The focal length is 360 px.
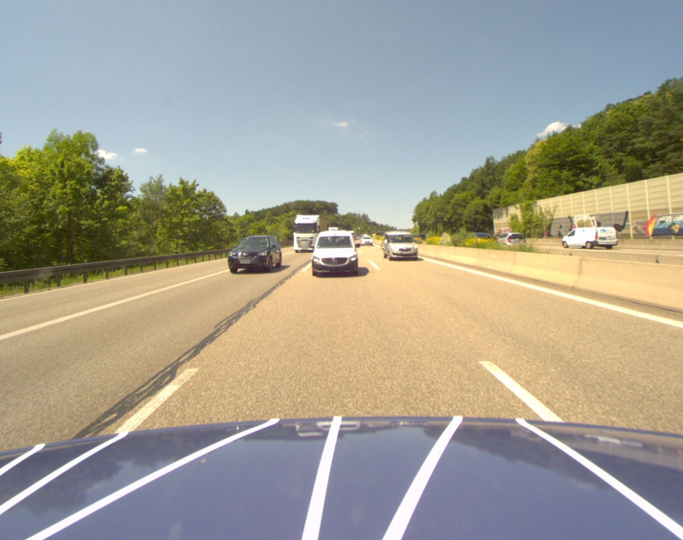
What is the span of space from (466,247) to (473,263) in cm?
338

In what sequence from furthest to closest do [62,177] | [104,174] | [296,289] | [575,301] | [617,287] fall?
[104,174]
[62,177]
[296,289]
[575,301]
[617,287]

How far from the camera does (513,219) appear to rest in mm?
55651

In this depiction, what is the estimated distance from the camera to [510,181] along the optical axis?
57.4m

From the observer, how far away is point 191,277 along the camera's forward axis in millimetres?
15334

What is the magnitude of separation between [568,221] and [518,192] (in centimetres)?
1464

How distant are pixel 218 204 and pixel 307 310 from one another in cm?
4217

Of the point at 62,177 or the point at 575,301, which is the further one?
the point at 62,177

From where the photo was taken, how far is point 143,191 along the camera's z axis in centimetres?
3533

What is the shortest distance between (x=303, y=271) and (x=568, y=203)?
3785cm

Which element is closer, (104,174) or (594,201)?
(104,174)

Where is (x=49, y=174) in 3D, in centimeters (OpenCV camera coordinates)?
(-1951, -638, 2302)

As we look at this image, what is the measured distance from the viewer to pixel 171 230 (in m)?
35.6

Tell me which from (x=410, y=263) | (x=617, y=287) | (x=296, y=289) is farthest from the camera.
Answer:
(x=410, y=263)

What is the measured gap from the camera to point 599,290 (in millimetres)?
8628

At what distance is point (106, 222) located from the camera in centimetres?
2297

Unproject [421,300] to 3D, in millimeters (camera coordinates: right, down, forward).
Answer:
(2012, 750, 9150)

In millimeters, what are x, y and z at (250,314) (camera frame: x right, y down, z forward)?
(-2011, 951, 7947)

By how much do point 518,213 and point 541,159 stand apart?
8323 mm

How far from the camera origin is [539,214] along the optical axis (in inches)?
1870

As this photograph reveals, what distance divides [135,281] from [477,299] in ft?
42.5

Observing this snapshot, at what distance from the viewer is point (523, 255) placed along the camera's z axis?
13781mm

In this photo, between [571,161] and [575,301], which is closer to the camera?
[575,301]
